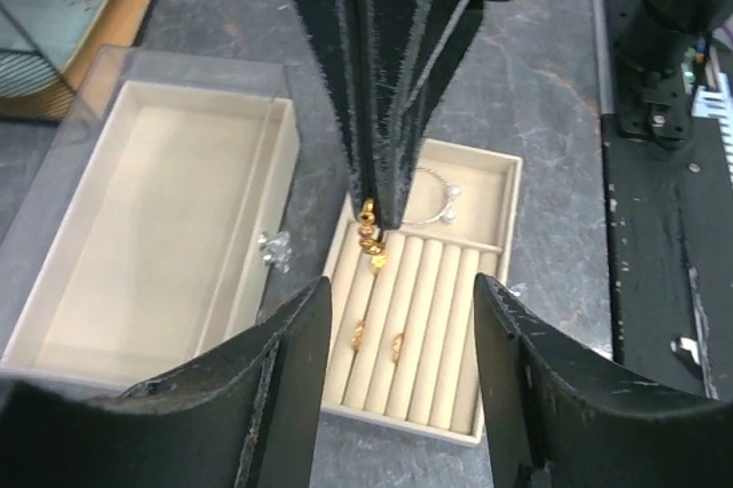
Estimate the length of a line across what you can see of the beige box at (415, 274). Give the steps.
Physical size ≈ 22.9 cm
Edge pixels: (391, 426), (437, 141)
Size in pixels = √((437 - 391)² + (426 - 141)²) = 289 px
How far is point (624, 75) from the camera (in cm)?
50.5
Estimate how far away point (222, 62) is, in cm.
37.9
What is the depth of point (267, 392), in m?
0.084
